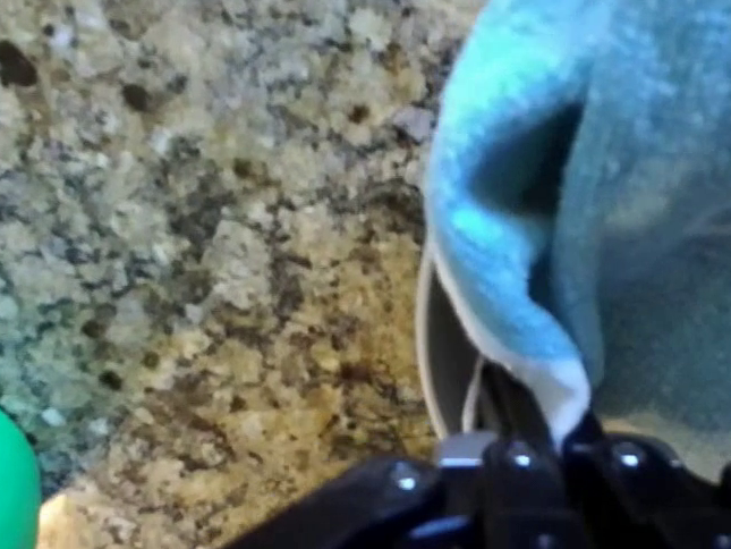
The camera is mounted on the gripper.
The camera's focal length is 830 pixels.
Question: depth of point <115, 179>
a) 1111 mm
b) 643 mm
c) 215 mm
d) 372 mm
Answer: c

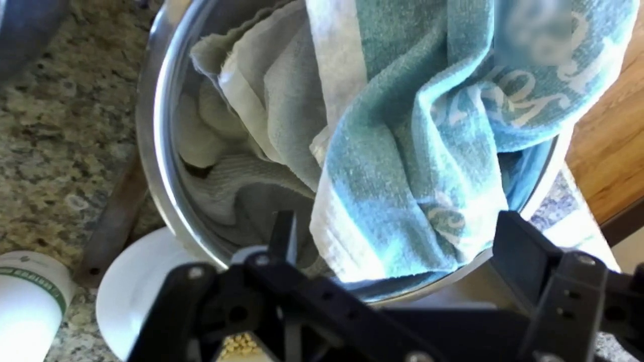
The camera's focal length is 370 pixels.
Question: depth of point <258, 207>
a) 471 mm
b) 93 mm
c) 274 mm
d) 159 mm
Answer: c

